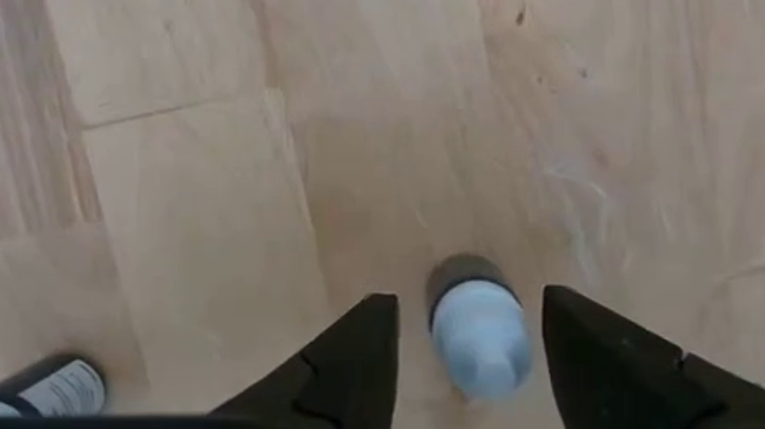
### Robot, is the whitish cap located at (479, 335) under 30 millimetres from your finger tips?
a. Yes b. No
a

